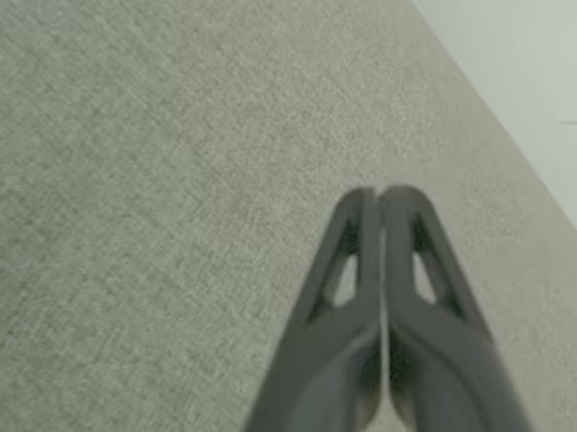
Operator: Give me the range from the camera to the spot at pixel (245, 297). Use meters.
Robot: 0.199
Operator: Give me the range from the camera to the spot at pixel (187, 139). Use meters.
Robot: 0.202
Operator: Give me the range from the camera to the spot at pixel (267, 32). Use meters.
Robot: 0.248
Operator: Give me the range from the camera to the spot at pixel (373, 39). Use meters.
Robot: 0.313
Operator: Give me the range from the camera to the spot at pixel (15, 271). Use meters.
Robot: 0.157
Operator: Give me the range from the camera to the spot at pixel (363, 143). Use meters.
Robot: 0.270
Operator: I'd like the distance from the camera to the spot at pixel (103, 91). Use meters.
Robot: 0.186
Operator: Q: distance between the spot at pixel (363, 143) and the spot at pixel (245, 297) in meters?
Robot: 0.093
